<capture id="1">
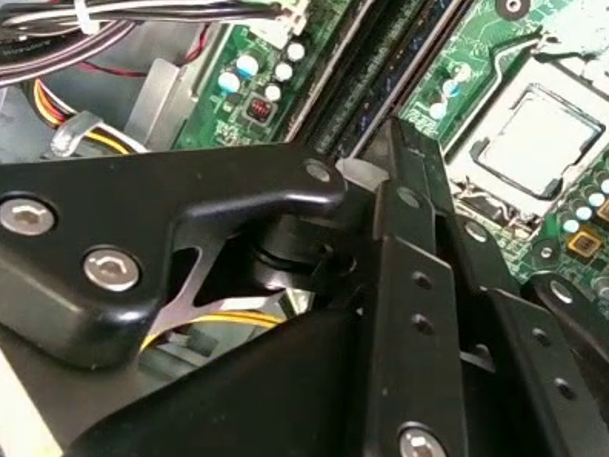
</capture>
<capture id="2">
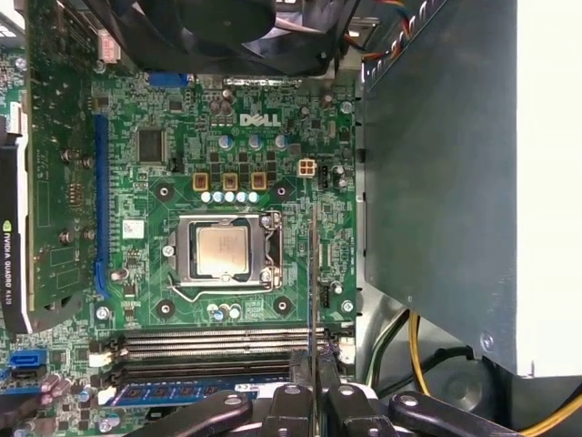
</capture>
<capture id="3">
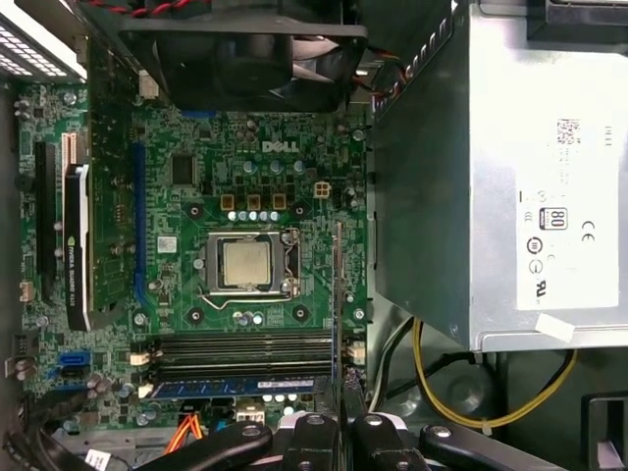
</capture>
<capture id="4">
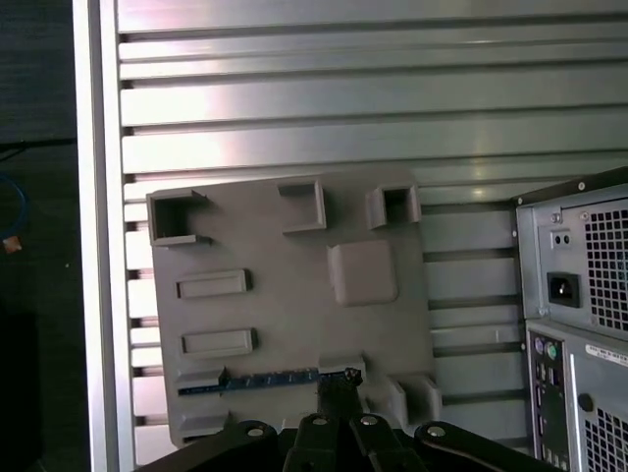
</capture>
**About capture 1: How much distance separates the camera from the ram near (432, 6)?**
0.202 meters

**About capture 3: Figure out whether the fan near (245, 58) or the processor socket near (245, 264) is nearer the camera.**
the fan

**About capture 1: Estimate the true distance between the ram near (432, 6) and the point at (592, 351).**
0.137 meters

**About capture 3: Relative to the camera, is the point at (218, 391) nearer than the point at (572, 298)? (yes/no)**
no

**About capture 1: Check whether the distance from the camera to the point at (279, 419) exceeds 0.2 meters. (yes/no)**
no

